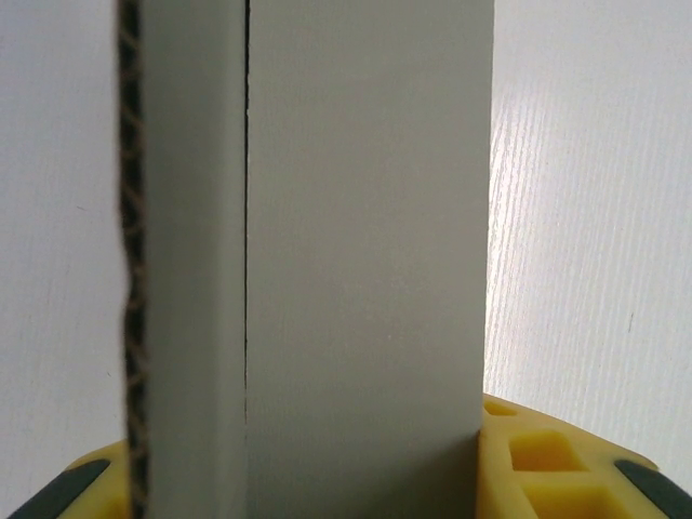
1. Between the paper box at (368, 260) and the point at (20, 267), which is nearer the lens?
paper box at (368, 260)
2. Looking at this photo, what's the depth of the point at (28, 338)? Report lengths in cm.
15.1
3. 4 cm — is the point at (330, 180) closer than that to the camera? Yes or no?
no
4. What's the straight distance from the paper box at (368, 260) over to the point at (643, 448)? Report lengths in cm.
21.2
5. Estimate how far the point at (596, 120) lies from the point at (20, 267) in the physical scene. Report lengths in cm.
23.9
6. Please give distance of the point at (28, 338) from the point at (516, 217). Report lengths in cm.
19.6
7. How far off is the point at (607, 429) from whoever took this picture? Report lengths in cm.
19.3
